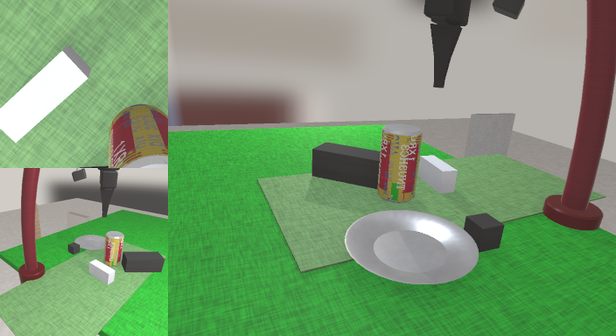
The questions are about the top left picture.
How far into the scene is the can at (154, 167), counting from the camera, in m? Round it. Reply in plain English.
The can at (154, 167) sits 0.19 meters from the camera.
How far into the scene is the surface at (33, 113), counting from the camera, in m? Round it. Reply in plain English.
The surface at (33, 113) sits 0.28 meters from the camera.
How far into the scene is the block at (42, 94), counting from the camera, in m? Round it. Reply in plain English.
The block at (42, 94) sits 0.27 meters from the camera.
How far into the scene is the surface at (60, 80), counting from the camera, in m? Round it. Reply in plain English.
The surface at (60, 80) sits 0.27 meters from the camera.
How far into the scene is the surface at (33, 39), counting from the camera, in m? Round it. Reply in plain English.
The surface at (33, 39) sits 0.30 meters from the camera.
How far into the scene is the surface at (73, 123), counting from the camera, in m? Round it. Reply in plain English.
The surface at (73, 123) sits 0.32 meters from the camera.
